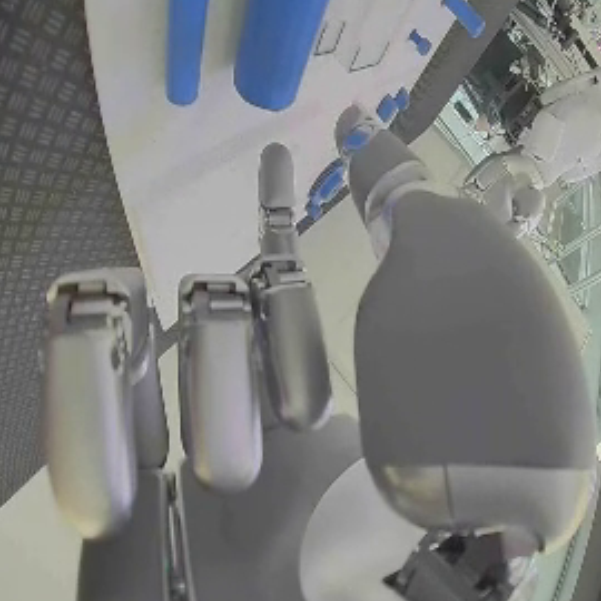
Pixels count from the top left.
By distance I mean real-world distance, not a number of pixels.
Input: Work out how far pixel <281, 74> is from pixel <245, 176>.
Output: 11.3 cm
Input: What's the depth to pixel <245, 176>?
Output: 22.5 cm
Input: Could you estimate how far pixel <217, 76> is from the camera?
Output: 12.7 cm
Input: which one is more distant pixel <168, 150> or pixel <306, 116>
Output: pixel <306, 116>
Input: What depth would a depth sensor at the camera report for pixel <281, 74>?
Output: 11.7 cm
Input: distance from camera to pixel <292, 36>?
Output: 10.2 cm
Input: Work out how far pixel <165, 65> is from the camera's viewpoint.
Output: 9.5 cm
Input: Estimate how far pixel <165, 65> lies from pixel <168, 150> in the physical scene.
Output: 5.2 cm
